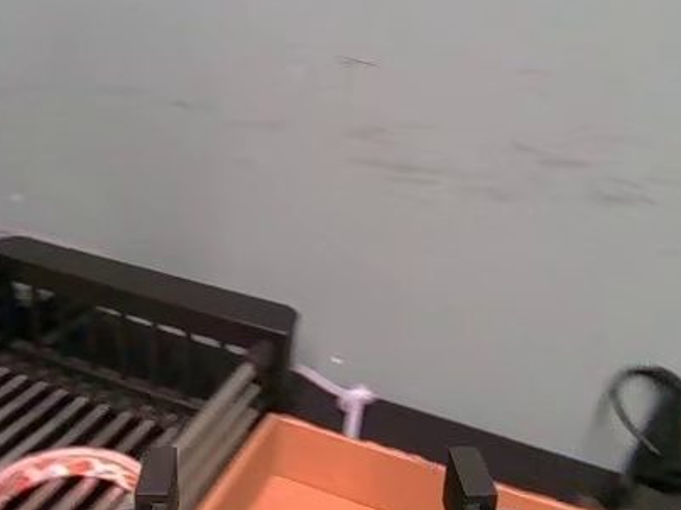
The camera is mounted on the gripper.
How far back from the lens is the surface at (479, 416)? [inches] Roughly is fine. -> 18 in
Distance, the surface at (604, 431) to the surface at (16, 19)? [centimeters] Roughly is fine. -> 50 cm
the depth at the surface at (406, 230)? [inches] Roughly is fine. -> 17 in
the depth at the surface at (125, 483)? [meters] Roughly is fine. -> 0.34 m
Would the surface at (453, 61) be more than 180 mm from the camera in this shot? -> yep
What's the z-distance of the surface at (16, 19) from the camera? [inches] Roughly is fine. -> 19 in
